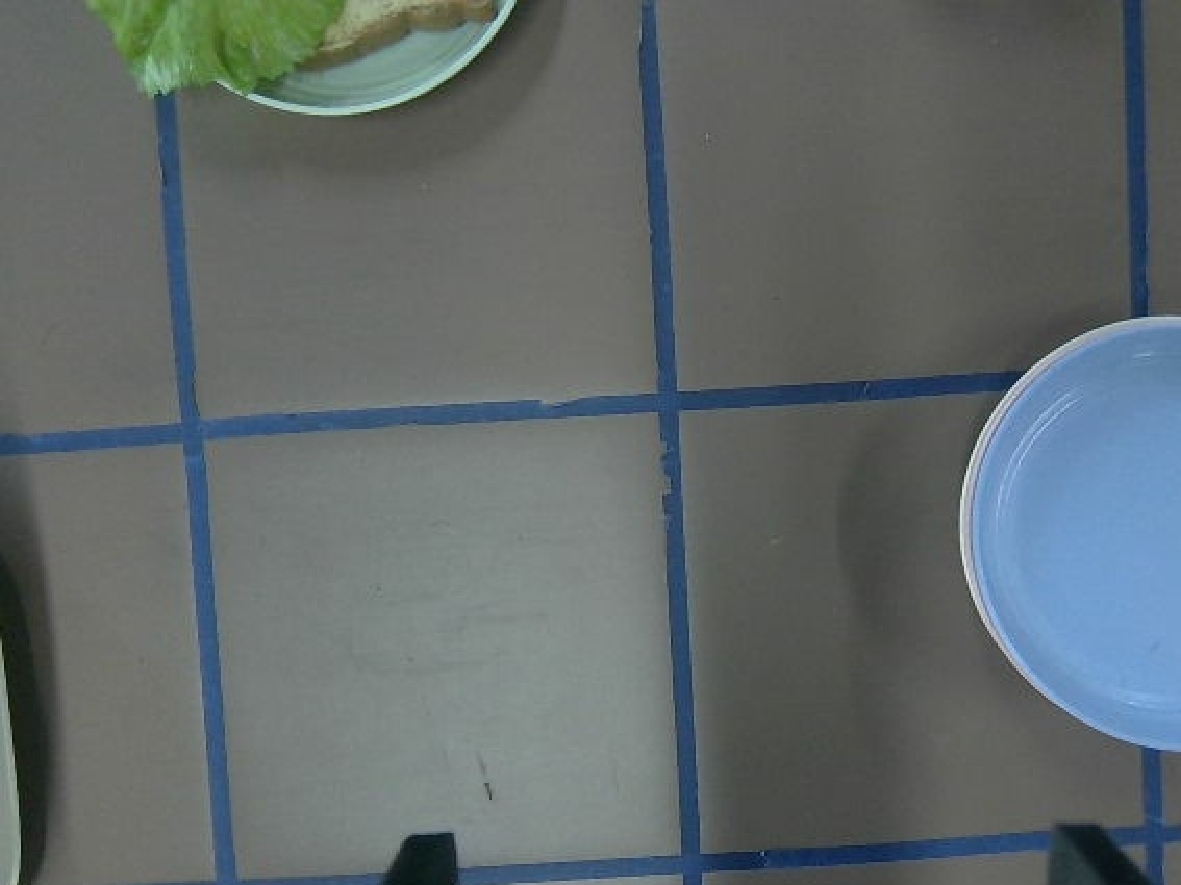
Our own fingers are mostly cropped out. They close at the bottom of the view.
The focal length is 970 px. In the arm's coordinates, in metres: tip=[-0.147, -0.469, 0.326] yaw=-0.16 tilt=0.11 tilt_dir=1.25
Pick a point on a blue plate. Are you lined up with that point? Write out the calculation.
Blue plate: at (1146, 525)
Going straight down, the gripper lands at: (691, 609)
Error right in the image ≈ 0.232 m
Error up in the image ≈ 0.037 m
Image right, in the arm's axes = (cos(yaw), sin(yaw)) = (cos(-0.16), sin(-0.16)) = (0.987, -0.159)
Image up, in the arm's axes = (-sin(yaw), cos(yaw)) = (0.159, 0.987)
Move = error right · image right + error up · image up = 0.232 · (0.987, -0.159) + 0.037 · (0.159, 0.987) = (0.235, 0.000) m
New position = tip + move = (-0.147, -0.469) + (0.235, 0.000) = (0.088, -0.469) m
Distance to move = √(0.235² + 0.000²) = 0.235 m
Lined up (within 0.02 m)? 0.235 ≥ 0.02, so no
